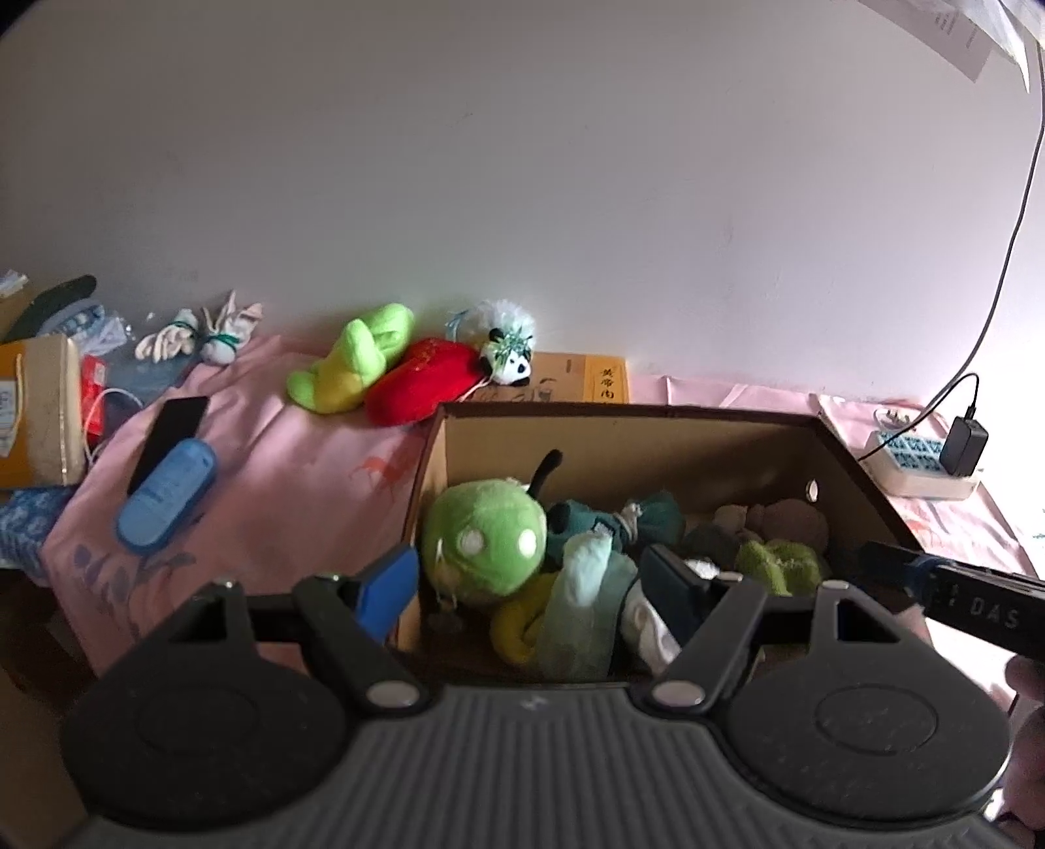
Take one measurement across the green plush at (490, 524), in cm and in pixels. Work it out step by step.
Real span ~ 7.1 cm
Edges: (427, 513), (546, 535)
Span in the image = sqrt((546 - 427)**2 + (535 - 513)**2) = 121 px
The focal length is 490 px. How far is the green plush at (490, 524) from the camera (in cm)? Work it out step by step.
Distance = focal length * real span / span in the image = 490 * 7.1 / 121 = 28.8 cm
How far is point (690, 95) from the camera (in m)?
0.459
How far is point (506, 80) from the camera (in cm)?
47.2
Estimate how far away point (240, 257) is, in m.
0.617
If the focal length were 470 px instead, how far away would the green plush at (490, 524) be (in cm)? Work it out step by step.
Distance = focal length * real span / span in the image = 470 * 7.1 / 121 = 27.6 cm
